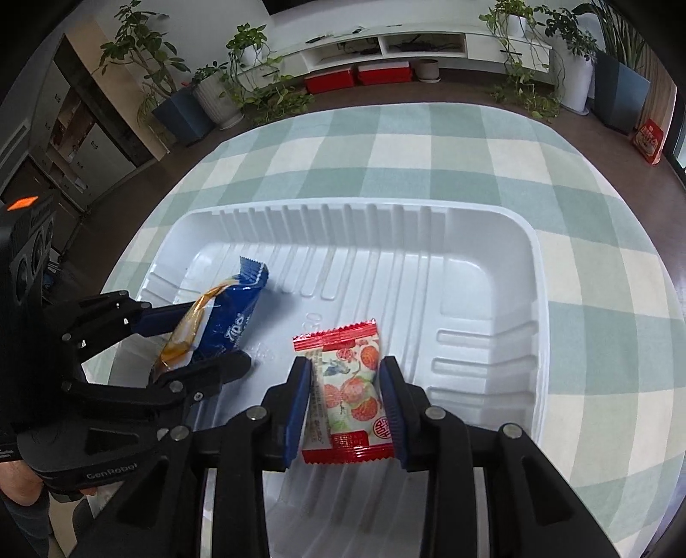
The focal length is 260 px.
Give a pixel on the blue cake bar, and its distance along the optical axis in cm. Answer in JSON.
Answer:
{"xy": [222, 326], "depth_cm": 13.2}

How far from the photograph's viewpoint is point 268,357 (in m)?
0.146

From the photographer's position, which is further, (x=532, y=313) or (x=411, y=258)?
(x=411, y=258)

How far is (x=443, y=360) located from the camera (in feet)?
0.390

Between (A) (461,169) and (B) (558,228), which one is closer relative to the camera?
(B) (558,228)

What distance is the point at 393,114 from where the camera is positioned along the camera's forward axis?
219mm

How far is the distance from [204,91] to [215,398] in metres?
2.082

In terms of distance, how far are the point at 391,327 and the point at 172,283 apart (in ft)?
0.587

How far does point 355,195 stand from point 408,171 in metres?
0.047

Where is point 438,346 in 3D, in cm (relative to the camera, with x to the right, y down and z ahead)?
(4.7, 2.4, 12.3)

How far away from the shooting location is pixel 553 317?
0.109 metres

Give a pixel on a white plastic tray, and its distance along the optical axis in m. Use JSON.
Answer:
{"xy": [514, 265], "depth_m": 0.114}

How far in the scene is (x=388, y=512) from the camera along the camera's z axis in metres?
0.093

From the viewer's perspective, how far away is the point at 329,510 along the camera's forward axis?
9.9 centimetres

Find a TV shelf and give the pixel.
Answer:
(385, 47)

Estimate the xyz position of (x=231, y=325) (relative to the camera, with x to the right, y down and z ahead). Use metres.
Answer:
(-0.062, 0.016, 0.134)

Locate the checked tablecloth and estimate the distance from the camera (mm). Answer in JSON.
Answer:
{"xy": [429, 150], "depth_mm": 185}

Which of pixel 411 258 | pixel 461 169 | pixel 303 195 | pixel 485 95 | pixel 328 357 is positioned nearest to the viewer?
pixel 328 357

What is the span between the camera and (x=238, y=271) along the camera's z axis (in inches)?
7.17

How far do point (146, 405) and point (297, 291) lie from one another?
0.108 m

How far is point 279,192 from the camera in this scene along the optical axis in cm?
21.0
